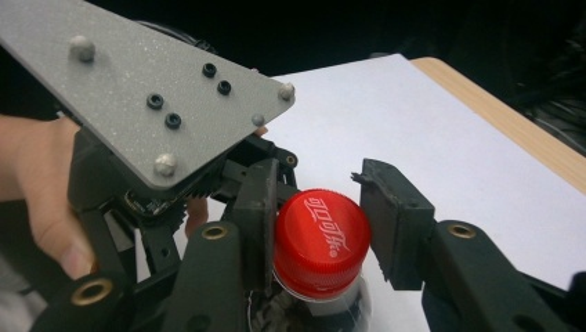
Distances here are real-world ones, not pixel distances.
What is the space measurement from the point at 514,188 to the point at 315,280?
1.198 ft

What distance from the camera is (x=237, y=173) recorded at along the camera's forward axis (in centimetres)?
15.1

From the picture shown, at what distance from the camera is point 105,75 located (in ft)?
0.23

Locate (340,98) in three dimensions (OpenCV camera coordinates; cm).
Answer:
(7.7, -10.6, 48.0)

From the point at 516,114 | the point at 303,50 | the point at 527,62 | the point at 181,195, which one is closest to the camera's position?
the point at 181,195

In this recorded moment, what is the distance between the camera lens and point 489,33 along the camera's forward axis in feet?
4.50

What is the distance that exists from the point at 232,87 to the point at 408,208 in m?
0.06

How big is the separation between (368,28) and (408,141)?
1.19 m

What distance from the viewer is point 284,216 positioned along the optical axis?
0.354 ft

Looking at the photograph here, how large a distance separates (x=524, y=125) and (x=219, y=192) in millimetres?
522

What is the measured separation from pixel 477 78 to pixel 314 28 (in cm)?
91.1

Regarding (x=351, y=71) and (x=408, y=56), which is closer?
(x=351, y=71)

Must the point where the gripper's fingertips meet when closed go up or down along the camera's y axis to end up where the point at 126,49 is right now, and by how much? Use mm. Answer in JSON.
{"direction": "up", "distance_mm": 35}

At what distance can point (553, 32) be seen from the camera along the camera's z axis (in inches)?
51.43

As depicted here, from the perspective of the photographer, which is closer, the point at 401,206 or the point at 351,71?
the point at 401,206

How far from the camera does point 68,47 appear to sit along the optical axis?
0.218 ft

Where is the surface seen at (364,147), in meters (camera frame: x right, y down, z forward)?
(0.096, -0.025, 0.404)

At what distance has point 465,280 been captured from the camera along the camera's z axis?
0.07 metres

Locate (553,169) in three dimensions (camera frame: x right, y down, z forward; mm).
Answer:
(355, 5, 405)

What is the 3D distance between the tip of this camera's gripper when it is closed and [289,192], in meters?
0.06

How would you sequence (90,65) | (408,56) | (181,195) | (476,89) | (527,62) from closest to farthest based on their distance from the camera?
1. (90,65)
2. (181,195)
3. (476,89)
4. (527,62)
5. (408,56)

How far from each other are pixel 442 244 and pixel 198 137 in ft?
0.23

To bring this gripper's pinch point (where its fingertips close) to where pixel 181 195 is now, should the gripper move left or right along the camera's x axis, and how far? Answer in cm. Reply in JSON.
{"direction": "left", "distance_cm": 4.9}

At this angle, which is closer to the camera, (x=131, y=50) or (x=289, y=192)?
(x=131, y=50)

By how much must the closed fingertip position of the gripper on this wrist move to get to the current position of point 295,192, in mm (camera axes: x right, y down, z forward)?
(-7, 9, 55)

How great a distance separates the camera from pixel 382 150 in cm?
40.1

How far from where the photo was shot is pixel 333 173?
37.1 centimetres
